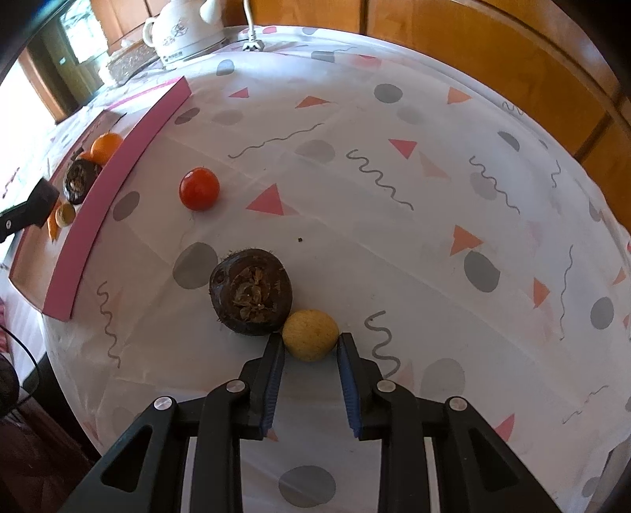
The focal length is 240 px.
Range to the dark fruit seen at column 251, row 292, in mm? No need to be exact.
Answer:
110 mm
What depth does the camera see the red tomato seen at column 199, row 189 at, in mm? No need to be exact.
Answer:
136 mm
Guess how far the small yellow fruit seen at column 312, row 332 is from the lens. Give it in mm. No need to be exact.
Answer:
106 mm
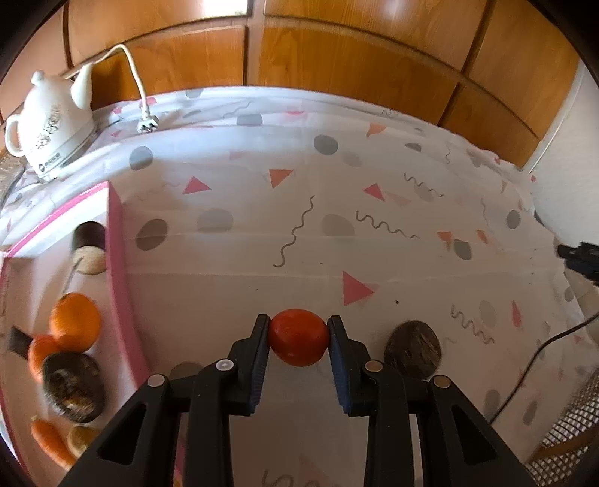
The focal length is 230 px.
Range to pixel column 379, row 174, in mm? No need to be exact.
Answer:
247 mm
What depth does the camera see the red fruit seen at column 298, row 342 at, in mm? No need to be exact.
Answer:
100 mm
Guess how far pixel column 248, row 258 is from the lens. Give it in mm. No need to be exact.
Answer:
163 mm
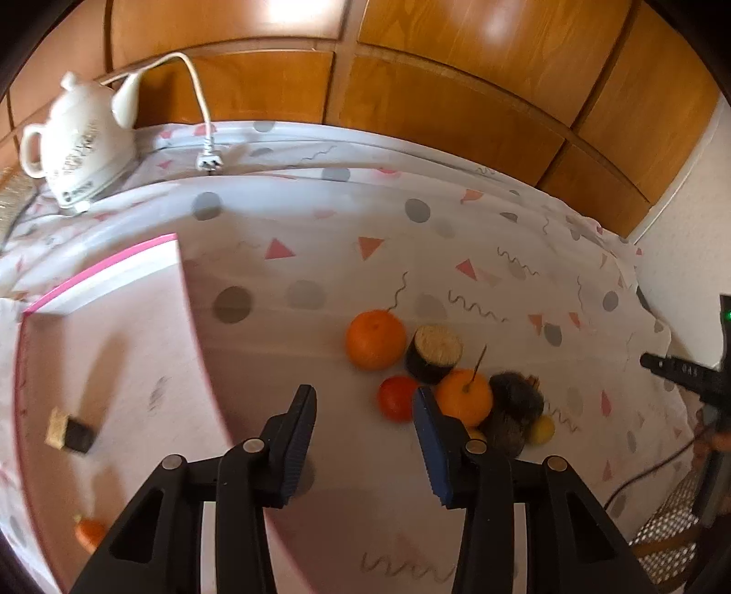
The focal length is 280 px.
Range to the red fruit seen at column 398, row 398, in mm? No need to be exact.
Answer:
161 mm
What depth does the camera see pixel column 579, row 320 at, in mm? No need to be exact.
Answer:
275 mm
Guess how far pixel column 295, row 146 is from the lens. Give it in mm. No need to be exact.
Answer:
308 mm
